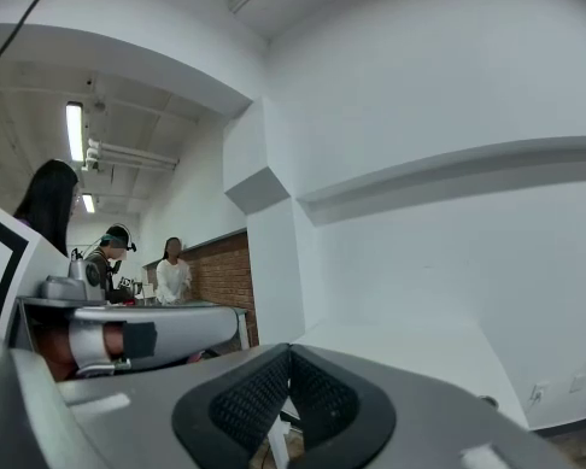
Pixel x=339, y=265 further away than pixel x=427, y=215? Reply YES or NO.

YES.

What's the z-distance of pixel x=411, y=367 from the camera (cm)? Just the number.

44

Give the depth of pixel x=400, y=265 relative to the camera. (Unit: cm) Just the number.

78

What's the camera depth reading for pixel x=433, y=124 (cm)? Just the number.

58

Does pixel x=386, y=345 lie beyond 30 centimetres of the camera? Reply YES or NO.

YES.

